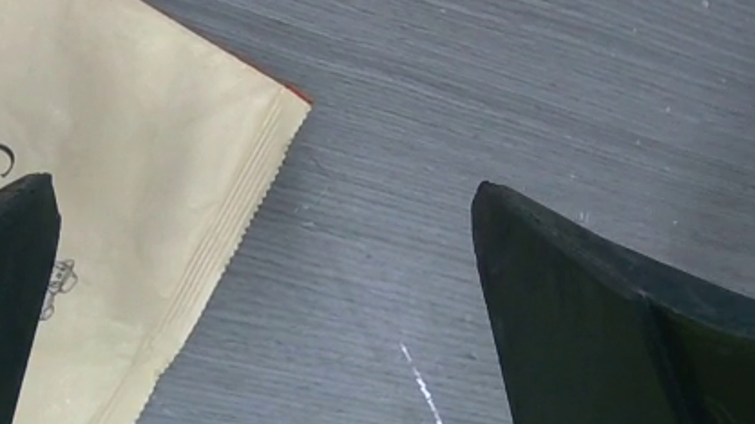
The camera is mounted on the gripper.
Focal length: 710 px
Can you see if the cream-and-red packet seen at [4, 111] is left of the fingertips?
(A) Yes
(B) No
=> A
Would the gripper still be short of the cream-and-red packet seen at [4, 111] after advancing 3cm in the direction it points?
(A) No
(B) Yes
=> B
